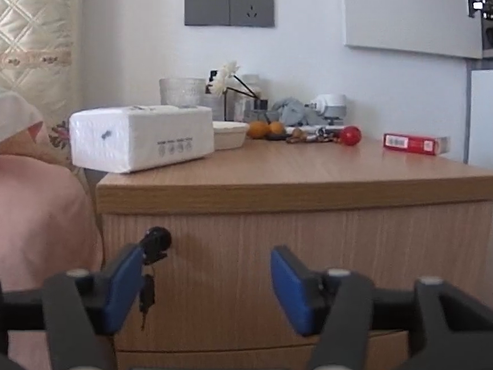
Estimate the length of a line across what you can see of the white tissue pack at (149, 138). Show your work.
True span ≈ 15.9 cm
Edge pixels: (71, 143), (213, 134)
Span in the image = sqrt((213 - 71)^2 + (143 - 134)^2) = 142 px
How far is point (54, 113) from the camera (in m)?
0.648
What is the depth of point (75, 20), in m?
0.665
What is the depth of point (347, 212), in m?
0.368
